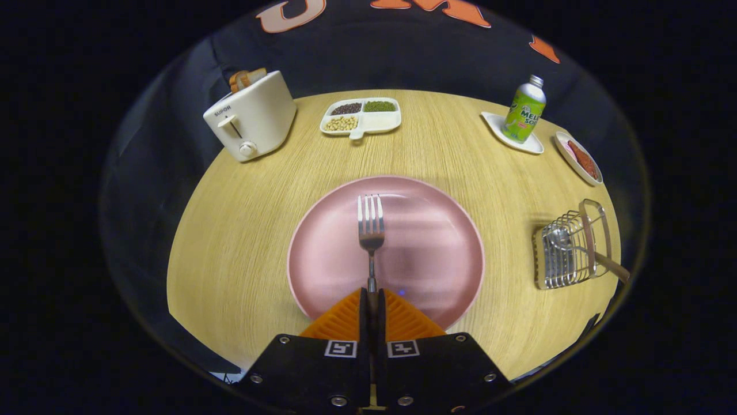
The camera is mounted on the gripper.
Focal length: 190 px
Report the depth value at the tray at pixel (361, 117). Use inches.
13 inches
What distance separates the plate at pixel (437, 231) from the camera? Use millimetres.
207 millimetres
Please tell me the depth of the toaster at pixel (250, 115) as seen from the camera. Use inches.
9 inches
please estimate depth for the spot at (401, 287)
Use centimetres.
18 centimetres
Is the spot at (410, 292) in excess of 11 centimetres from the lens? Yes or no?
yes
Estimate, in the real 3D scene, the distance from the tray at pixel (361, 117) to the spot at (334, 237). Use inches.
11 inches
